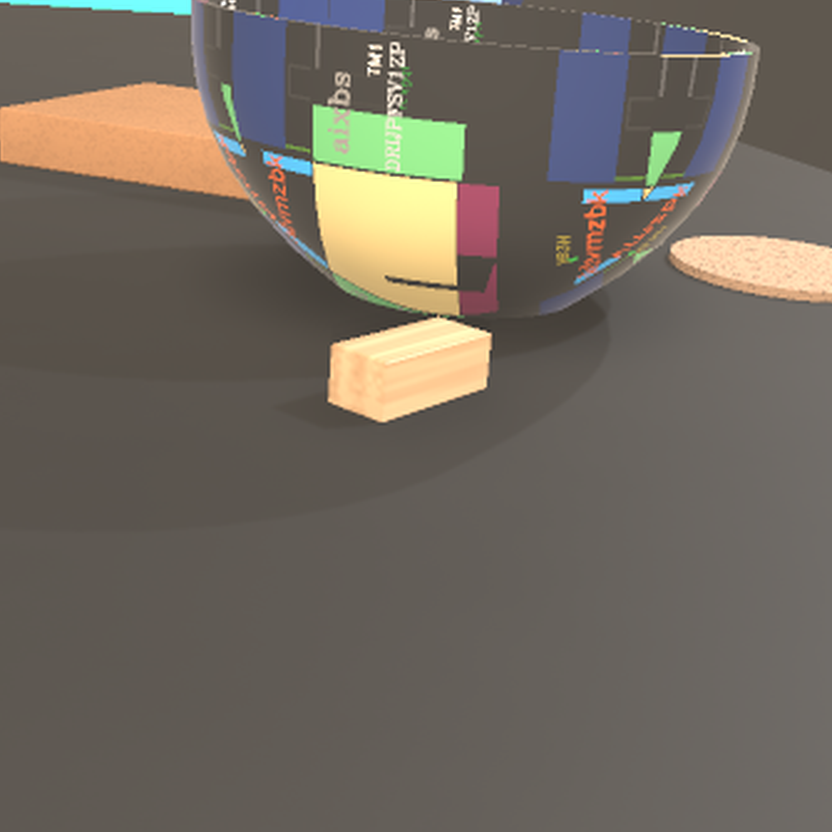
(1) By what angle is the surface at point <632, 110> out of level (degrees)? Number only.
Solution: 82
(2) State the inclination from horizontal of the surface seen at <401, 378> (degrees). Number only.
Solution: 90
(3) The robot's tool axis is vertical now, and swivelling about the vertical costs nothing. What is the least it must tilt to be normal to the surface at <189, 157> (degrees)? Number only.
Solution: 90
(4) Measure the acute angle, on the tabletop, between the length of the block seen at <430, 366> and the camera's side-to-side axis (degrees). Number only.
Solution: 49
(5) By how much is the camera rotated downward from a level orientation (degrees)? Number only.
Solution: 20
